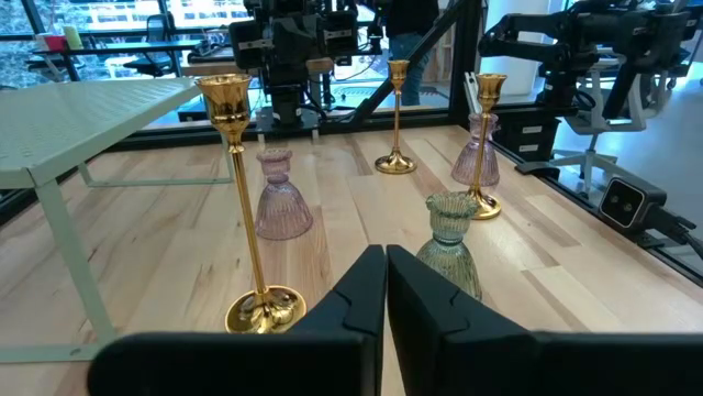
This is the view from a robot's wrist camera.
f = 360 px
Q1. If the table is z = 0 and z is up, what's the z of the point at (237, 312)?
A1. It's 1.6 cm up.

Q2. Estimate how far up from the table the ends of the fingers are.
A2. I'd estimate 16.2 cm.

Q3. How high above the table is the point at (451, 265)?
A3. Its height is 4.7 cm.

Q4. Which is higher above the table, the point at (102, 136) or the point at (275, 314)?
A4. The point at (102, 136) is higher.

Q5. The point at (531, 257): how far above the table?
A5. It's 0.0 cm up.

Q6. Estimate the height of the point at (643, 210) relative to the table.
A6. Its height is 3.7 cm.

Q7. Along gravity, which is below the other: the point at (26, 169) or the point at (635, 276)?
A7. The point at (635, 276) is lower.

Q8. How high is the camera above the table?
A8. The camera is at 23.2 cm.

